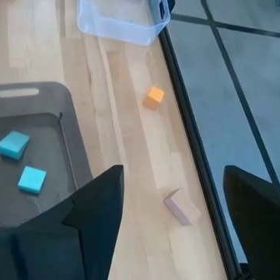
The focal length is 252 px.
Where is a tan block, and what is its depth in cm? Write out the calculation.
Pixel: (181, 206)
Edge pixels: (171, 194), (194, 222)
Size in the image = sqrt((194 - 171)^2 + (222 - 194)^2) = 36 px
Real size ≈ 6.8 cm
Depth = focal length * real size / size in the image = 252 * 6.8 / 36 = 47.6 cm
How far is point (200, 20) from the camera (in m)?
2.190
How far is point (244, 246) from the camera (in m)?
0.087
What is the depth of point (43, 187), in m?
0.398
